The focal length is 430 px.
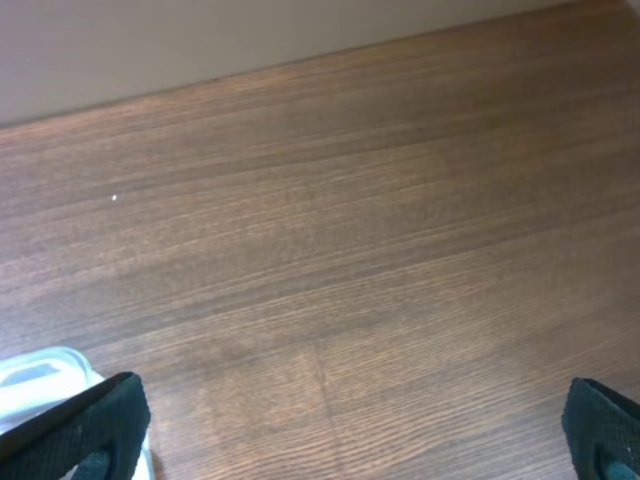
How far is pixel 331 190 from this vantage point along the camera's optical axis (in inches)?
15.82

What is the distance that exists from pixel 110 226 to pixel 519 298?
360mm

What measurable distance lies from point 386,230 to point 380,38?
0.228 meters

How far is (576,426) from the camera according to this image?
8.6 centimetres

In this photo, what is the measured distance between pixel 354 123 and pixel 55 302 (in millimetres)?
305

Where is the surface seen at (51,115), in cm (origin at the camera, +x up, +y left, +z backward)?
(12.0, 25.7, -43.4)

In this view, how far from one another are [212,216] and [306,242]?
86mm

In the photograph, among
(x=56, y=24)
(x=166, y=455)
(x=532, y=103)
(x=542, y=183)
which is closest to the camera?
(x=166, y=455)

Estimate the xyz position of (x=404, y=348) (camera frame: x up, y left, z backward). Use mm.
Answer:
(-88, -69, -345)

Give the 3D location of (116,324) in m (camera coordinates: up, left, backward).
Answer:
(-0.067, 0.160, -0.356)

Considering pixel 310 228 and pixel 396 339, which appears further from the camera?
pixel 310 228

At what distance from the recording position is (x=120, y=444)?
8.9 cm

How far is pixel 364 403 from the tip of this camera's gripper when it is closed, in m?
0.253

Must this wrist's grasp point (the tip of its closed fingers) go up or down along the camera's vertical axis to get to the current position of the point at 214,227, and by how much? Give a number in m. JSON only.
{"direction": "up", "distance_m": 0.046}

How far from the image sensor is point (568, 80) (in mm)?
453

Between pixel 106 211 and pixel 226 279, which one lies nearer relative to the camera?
pixel 226 279

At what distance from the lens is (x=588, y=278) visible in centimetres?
36.6

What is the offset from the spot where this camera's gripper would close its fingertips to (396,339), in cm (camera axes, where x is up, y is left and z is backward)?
(-4.6, -5.5, -25.3)

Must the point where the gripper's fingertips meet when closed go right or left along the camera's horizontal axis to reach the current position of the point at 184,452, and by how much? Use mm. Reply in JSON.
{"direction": "left", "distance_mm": 104}

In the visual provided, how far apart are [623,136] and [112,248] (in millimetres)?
508

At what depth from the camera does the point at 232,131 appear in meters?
0.427

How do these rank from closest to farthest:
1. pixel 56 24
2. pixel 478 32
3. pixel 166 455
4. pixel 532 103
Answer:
pixel 166 455, pixel 56 24, pixel 532 103, pixel 478 32

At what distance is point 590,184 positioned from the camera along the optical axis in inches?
15.82

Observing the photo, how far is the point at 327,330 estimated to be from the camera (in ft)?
1.153

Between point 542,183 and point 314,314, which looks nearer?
point 314,314

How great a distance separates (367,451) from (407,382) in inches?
2.31

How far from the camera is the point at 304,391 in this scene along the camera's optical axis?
1.094ft
